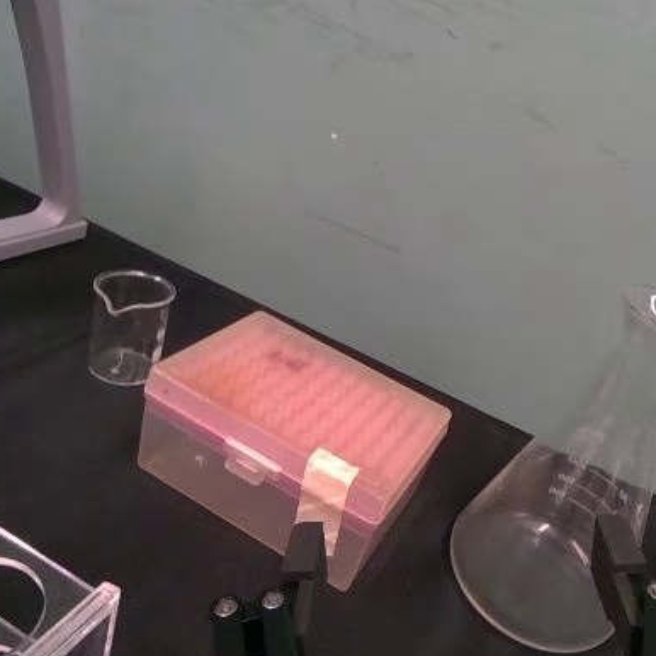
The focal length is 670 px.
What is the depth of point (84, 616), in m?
0.156
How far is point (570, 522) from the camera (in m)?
0.301
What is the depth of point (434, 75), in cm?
63.1
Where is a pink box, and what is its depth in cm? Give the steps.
Location: (260, 403)
Endpoints: (228, 520), (332, 348)
Apparent size = √((332 − 228)² + (520 − 348)²) = 201 px
Real size ≈ 9.5 cm
Distance from the camera = focal length × real size ÷ apparent size = 670 × 9.5 ÷ 201 = 31.7 cm
